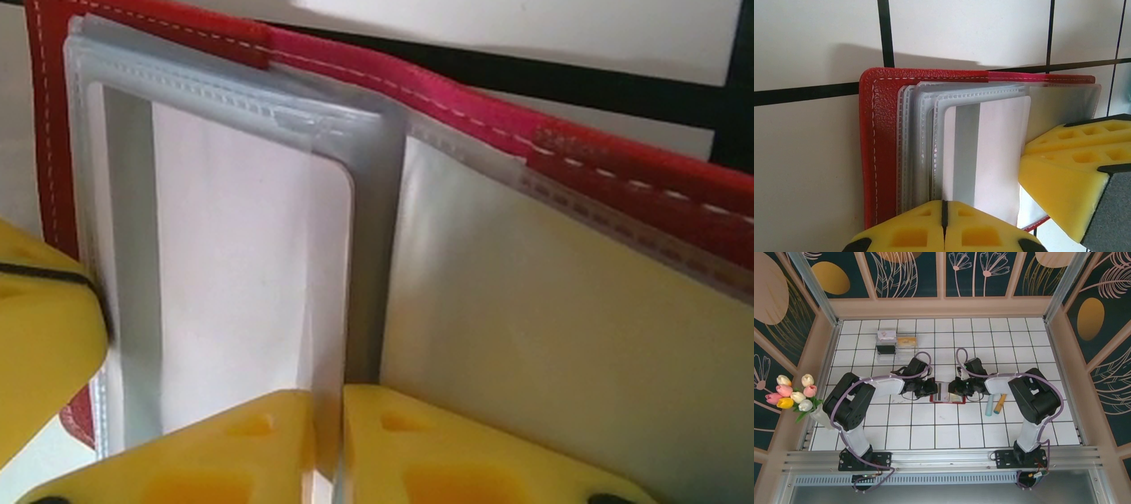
Lateral offset direction of the card holder located at (156, 23) relative to the TCP: left or right?
=> Left
I'd like the distance from the camera to the card holder located at (156, 23). Roughly is fine.
=> 4 inches
Looking at the wrist feed, should the fingers be moved up or down to point at the card holder located at (156, 23)?
=> Up
